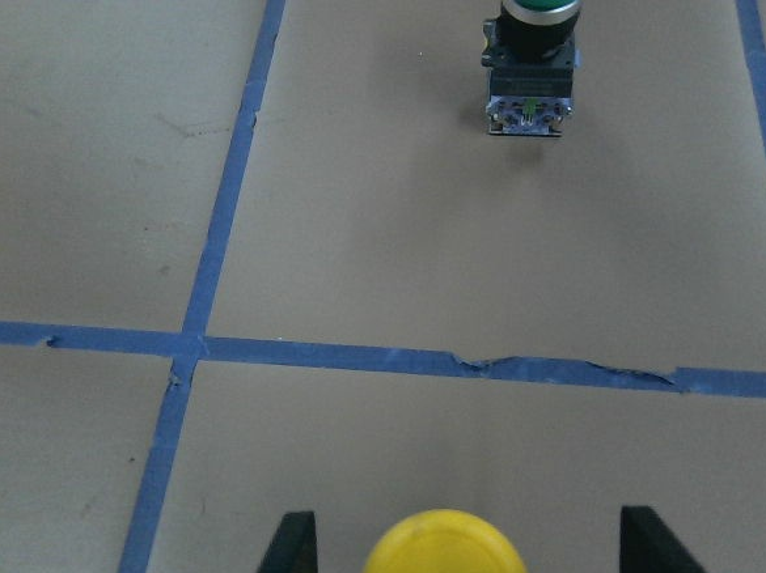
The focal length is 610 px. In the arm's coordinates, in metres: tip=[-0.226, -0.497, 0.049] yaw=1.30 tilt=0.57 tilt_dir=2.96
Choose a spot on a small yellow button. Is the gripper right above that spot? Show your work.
Small yellow button: at (441, 569)
Spot straight below the gripper: (466, 543)
Error right in the picture ≈ -0.007 m
Error up in the picture ≈ -0.007 m
Picture right, in the arm's axes = (cos(yaw), sin(yaw)) = (cos(1.30), sin(1.30)) = (0.267, 0.964)
Picture up, in the arm's axes = (-sin(yaw), cos(yaw)) = (-0.964, 0.267)
Move = error right * picture right + error up * picture up = -0.007 * (0.267, 0.964) + (-0.007) * (-0.964, 0.267) = (0.005, -0.009) m
Goal = tip + move = (-0.226, -0.497) + (0.005, -0.009) = (-0.221, -0.506) m
Length of the move = sqrt(0.005^2 + (-0.009)^2) = 0.010 m
Lined up (within 0.02 m)? 0.010 < 0.02, so yes
